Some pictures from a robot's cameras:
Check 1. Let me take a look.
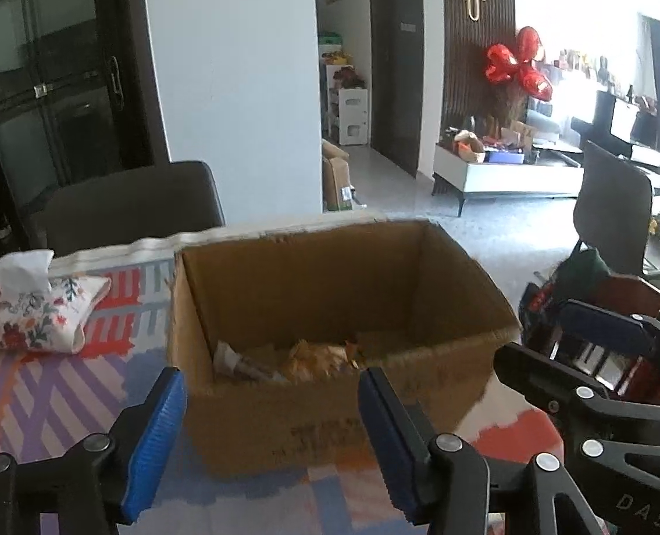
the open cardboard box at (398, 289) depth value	364 mm
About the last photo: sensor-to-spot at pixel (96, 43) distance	926 mm
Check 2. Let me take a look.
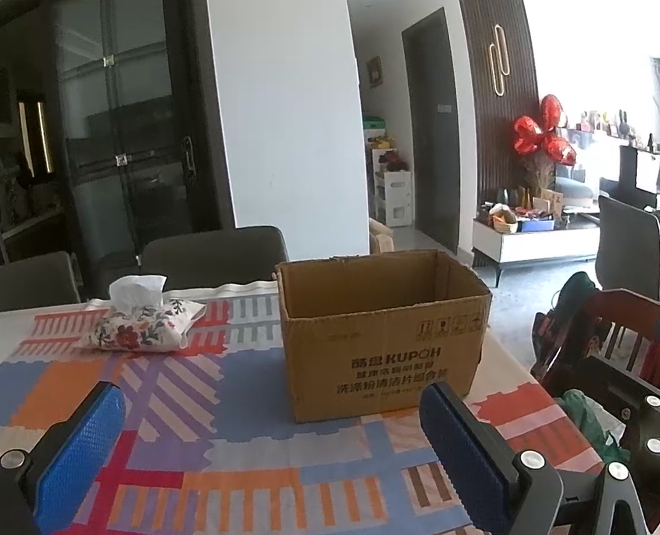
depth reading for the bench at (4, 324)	622 mm
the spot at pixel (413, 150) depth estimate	3468 mm
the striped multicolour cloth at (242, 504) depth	284 mm
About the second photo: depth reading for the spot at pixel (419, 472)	318 mm
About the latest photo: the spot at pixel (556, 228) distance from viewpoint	2274 mm
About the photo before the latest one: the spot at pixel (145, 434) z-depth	76 mm
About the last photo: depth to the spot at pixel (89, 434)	74 mm
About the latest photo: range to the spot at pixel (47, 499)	49 mm
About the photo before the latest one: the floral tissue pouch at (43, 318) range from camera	325 mm
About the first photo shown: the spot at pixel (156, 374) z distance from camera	346 mm
